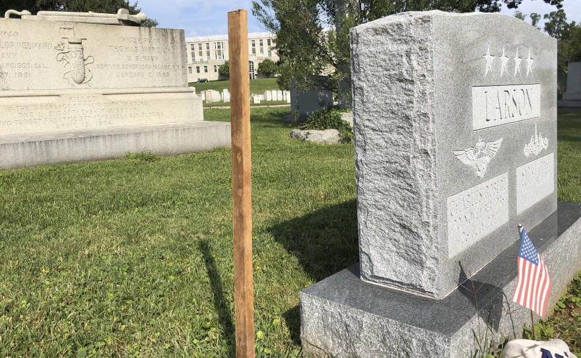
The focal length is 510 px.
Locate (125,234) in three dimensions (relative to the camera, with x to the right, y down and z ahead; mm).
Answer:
(-1414, 471, 4320)

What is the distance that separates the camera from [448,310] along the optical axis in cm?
226

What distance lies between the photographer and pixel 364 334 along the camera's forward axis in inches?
89.2

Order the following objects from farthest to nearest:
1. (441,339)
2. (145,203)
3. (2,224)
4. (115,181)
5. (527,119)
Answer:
(115,181) > (145,203) > (2,224) > (527,119) > (441,339)

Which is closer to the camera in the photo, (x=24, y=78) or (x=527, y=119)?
(x=527, y=119)

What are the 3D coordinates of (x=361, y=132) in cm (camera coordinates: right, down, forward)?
(35, -23, 248)

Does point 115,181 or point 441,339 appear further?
point 115,181

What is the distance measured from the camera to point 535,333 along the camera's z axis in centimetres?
281

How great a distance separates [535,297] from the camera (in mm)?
2424

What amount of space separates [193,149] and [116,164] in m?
1.69

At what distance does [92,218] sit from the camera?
482 cm

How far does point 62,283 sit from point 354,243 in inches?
85.6

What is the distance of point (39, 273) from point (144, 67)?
647cm

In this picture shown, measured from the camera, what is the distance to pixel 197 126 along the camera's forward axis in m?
9.20

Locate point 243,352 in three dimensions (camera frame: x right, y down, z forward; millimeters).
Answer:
(-186, 694, 2023)

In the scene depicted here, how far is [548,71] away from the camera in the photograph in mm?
3881

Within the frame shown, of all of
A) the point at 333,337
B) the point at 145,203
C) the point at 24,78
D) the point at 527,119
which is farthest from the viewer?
the point at 24,78

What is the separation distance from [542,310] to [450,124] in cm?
100

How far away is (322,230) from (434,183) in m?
2.23

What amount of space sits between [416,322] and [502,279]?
747 mm

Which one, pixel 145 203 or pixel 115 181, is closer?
pixel 145 203

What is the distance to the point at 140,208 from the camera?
5.17m

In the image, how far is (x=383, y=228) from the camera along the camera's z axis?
2479 mm
